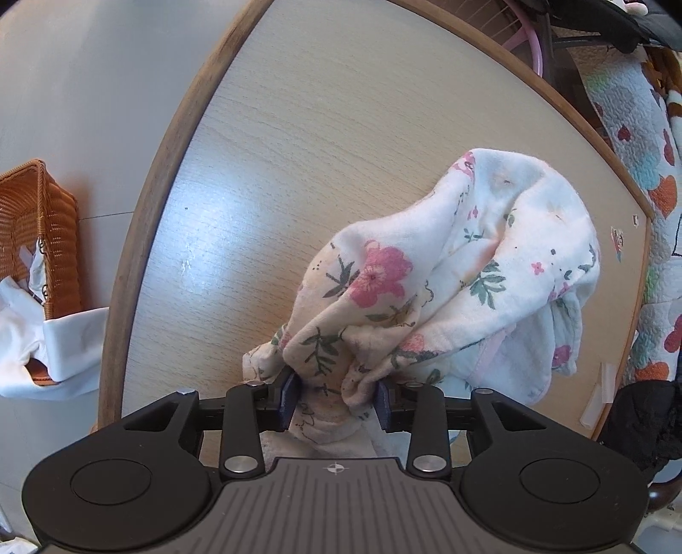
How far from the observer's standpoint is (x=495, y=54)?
0.17 m

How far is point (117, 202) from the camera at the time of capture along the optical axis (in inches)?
19.69

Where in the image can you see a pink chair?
(533, 38)

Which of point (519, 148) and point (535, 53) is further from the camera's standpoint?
point (535, 53)

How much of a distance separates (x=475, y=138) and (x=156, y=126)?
0.61 metres

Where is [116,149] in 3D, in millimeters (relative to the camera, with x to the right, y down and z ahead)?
(-446, -294, 483)

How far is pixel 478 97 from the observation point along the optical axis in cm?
16.5

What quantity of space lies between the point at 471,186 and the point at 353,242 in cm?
5.9

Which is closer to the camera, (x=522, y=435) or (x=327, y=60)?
(x=522, y=435)

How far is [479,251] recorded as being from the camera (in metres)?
0.12

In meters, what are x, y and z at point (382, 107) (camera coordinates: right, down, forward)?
(0.024, -0.100, 0.150)

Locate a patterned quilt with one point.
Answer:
(639, 148)

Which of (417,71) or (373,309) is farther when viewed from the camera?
(417,71)

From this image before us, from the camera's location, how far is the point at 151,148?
50.6 centimetres

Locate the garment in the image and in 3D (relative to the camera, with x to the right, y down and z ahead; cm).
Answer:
(469, 264), at (5.2, -1.2, 12.1)

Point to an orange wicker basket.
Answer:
(39, 239)

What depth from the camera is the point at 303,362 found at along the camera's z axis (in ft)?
0.39

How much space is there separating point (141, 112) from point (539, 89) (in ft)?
2.21

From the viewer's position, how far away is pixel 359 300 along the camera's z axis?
0.11m

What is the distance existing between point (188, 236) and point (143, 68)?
2.211ft

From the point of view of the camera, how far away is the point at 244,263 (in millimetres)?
140
